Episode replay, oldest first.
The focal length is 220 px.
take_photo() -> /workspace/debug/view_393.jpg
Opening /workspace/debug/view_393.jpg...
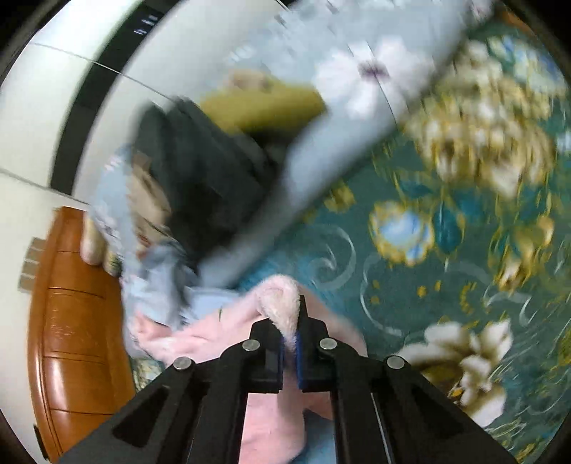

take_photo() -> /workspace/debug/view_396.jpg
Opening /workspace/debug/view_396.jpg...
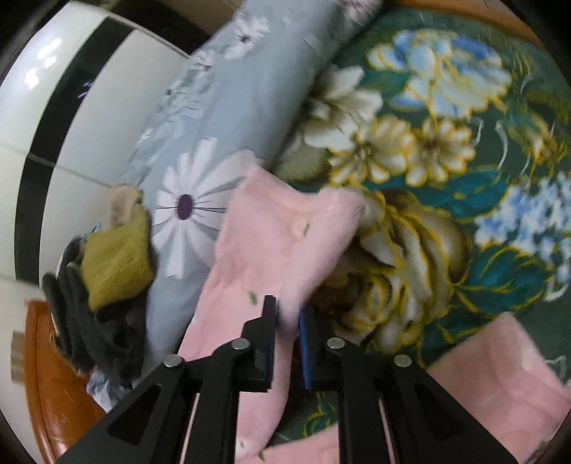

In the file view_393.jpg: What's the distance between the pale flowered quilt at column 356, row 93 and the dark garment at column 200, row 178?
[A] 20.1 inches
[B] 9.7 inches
[B]

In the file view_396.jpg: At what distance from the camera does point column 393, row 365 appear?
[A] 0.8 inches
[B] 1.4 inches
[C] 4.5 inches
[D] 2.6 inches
[D]

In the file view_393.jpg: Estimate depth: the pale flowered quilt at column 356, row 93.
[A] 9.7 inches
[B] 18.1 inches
[A]

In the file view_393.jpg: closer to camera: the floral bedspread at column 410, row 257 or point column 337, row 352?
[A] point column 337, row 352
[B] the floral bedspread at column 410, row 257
[A]

